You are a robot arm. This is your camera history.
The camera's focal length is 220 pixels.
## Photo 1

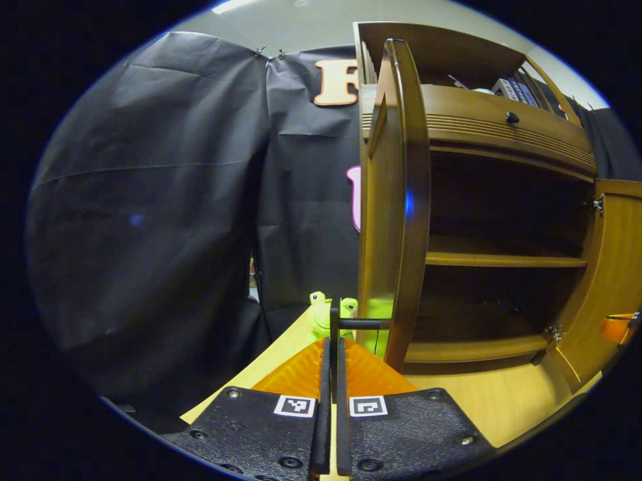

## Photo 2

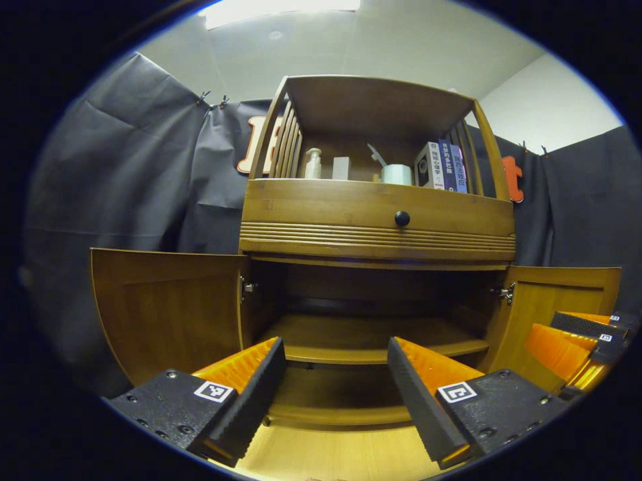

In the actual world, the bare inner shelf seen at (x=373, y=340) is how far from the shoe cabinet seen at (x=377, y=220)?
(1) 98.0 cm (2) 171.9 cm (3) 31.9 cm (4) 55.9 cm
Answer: 3
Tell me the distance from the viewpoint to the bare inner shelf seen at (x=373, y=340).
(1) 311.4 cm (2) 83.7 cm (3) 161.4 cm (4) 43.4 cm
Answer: 4
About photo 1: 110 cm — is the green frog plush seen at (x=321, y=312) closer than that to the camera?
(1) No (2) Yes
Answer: 2
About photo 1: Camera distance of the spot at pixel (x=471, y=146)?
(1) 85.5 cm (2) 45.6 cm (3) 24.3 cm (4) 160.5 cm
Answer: 3
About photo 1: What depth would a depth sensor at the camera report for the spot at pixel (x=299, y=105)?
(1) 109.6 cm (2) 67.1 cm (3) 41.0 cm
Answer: 2
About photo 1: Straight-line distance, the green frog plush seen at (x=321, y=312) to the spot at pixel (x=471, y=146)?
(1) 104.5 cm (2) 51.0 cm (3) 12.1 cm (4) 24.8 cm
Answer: 2
